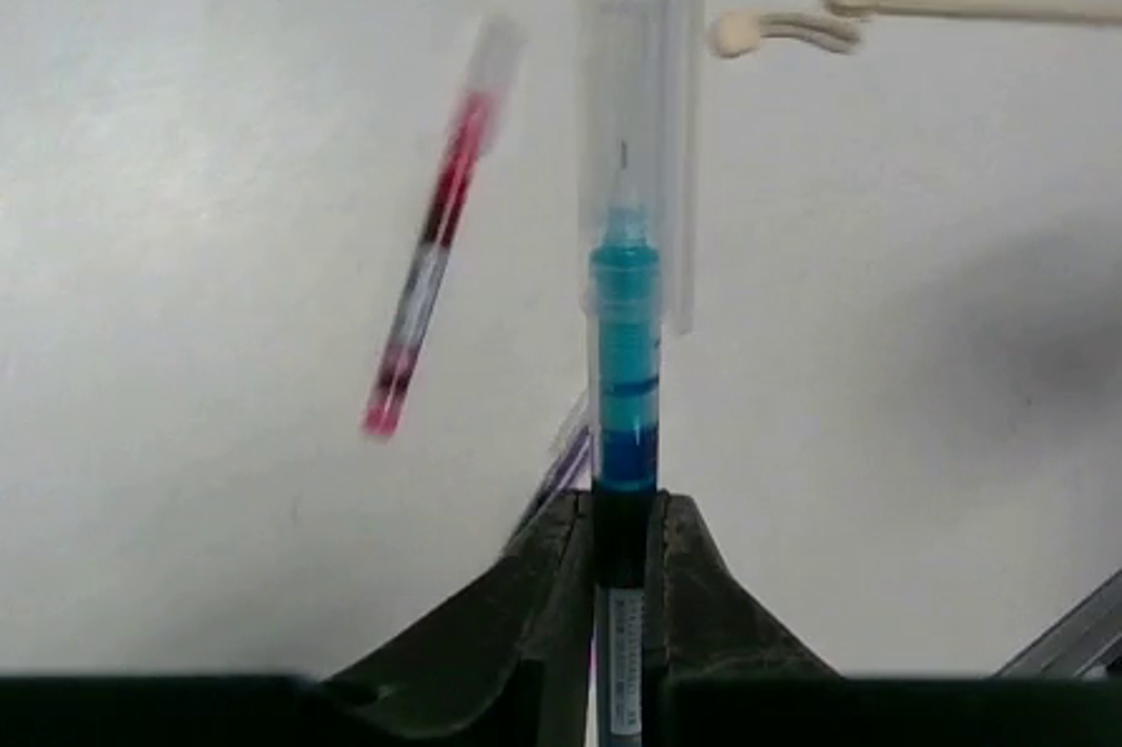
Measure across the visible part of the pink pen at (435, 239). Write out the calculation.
Physical span: about 14.5 cm
Opposite edges: (371, 433), (508, 21)
Span in pixels = sqrt((508 - 371)^2 + (433 - 21)^2) = 434 px
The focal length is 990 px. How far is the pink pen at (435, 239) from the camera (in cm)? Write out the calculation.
Depth = focal length * physical span / span in pixels = 990 * 14.5 / 434 = 33.1 cm
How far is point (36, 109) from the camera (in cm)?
26.1
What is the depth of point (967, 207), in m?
0.44
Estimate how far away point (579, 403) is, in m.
0.34
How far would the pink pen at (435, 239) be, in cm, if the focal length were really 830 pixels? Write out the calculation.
Depth = focal length * physical span / span in pixels = 830 * 14.5 / 434 = 27.7 cm
